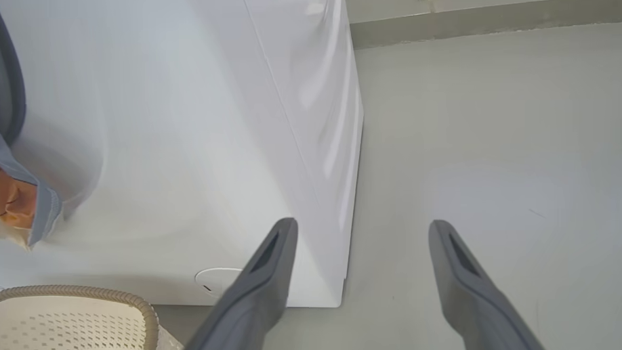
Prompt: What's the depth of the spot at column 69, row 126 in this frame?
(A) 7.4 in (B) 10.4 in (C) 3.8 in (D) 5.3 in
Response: B

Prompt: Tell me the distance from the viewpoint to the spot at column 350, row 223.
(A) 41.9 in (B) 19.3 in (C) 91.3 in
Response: B

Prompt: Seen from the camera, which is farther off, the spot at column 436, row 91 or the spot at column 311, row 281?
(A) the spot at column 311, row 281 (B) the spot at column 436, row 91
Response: B

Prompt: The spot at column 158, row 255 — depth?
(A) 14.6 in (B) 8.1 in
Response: A

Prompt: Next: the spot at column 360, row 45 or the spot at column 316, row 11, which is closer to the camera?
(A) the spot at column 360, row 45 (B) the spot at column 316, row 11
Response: B

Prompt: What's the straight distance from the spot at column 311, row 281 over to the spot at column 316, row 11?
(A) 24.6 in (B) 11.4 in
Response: B

